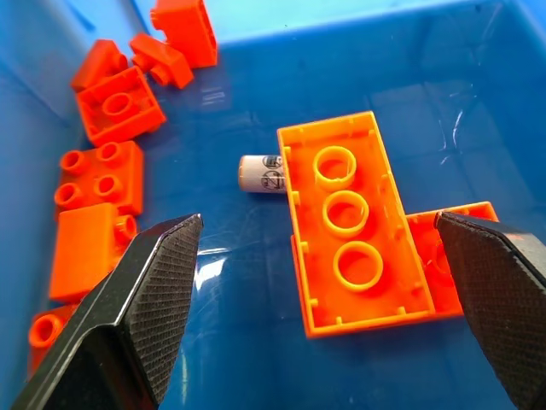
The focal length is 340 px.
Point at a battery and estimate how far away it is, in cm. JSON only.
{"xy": [260, 171], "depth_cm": 12.3}
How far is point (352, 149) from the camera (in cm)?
11.7
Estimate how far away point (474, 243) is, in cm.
8.2
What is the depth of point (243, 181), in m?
0.125
